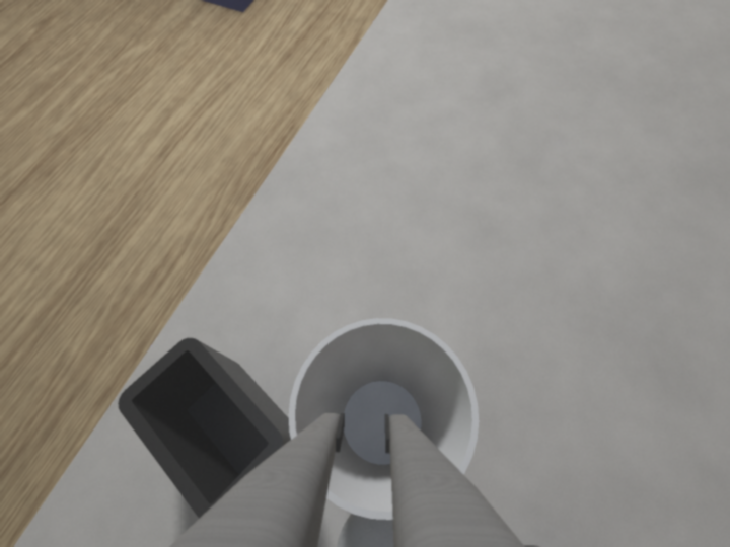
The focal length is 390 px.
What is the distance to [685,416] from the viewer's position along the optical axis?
0.282 m

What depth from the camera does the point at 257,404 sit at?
0.748 ft

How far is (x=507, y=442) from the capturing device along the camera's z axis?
279mm

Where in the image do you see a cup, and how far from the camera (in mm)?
[375,387], 294 mm

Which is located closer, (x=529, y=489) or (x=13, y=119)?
(x=529, y=489)

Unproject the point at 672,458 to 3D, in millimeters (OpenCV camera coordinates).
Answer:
(214, 129, 271)

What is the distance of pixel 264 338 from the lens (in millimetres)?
316

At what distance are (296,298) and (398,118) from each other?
21.9 cm

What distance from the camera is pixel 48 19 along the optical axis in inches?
59.18

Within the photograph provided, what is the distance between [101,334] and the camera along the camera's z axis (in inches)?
38.74

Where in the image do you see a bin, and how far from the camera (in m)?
(203, 420), 0.290 m

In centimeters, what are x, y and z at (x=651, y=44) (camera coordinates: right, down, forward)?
(32.1, -25.7, 43.6)

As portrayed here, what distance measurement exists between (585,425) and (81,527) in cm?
36.0

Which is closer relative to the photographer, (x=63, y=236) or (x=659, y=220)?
(x=659, y=220)

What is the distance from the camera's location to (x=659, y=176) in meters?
0.365

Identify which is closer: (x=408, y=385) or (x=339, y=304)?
(x=408, y=385)

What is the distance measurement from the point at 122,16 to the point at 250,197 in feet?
3.392

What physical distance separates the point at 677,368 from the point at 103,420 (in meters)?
0.437

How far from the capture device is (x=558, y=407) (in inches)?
11.31
